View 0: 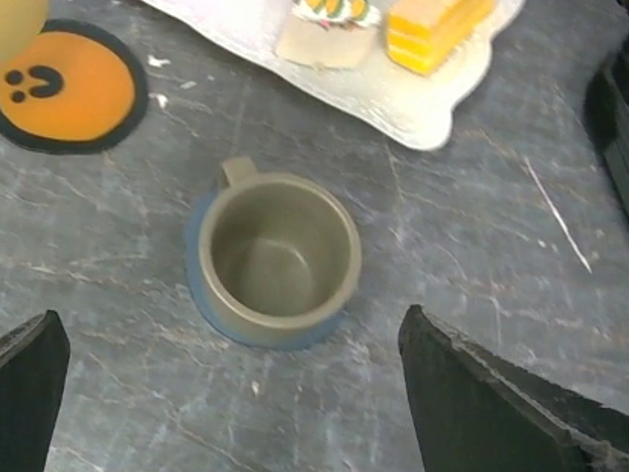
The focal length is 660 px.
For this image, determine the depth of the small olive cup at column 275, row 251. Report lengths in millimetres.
325 mm

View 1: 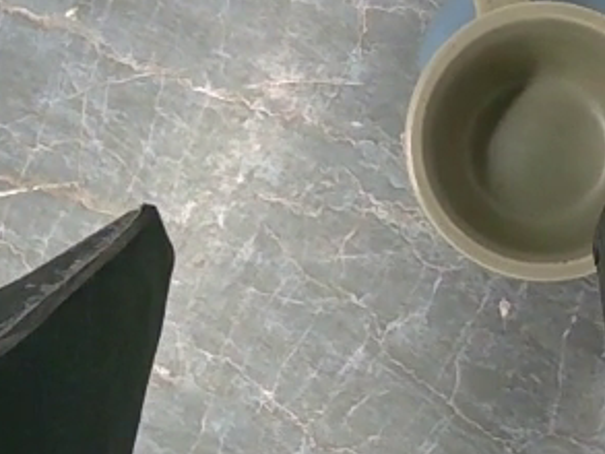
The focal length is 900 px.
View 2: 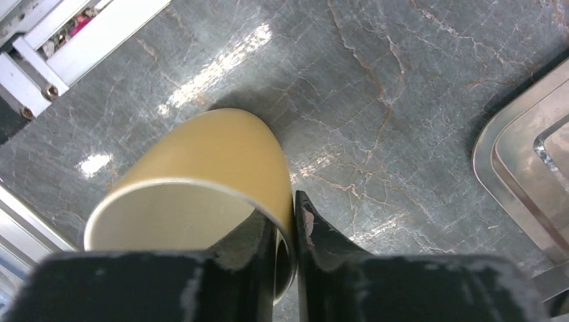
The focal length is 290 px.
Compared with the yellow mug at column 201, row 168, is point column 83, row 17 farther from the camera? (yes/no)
yes

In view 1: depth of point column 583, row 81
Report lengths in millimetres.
244 mm

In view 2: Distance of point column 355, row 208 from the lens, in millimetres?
223 mm

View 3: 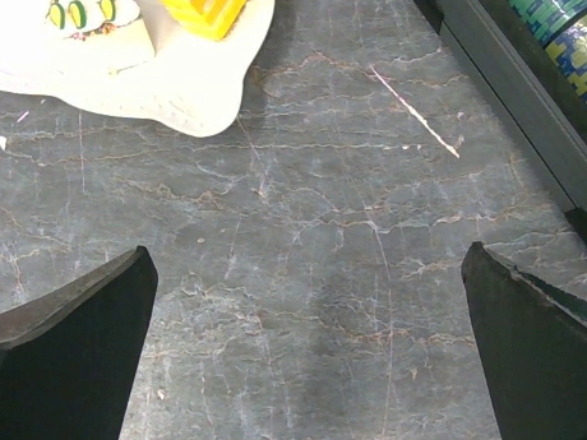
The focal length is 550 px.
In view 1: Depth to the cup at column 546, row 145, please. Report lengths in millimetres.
259 mm

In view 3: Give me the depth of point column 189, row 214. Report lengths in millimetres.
283 mm

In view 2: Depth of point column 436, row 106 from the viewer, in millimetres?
191 mm

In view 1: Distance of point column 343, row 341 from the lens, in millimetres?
278 mm

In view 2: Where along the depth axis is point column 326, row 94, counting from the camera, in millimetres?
189 mm

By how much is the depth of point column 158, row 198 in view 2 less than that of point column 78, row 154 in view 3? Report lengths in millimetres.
152 mm

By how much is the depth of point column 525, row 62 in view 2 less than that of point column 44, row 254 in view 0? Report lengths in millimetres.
125 mm

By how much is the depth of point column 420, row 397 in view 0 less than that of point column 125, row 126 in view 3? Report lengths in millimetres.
159 mm

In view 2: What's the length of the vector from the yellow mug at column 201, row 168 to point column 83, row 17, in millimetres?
166 mm

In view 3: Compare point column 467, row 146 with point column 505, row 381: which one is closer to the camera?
point column 505, row 381

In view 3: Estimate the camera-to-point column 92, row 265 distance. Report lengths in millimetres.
280 mm

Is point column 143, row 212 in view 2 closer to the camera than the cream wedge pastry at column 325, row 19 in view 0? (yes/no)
yes

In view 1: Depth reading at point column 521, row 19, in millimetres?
210 mm

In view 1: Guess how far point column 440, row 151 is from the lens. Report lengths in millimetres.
232 mm

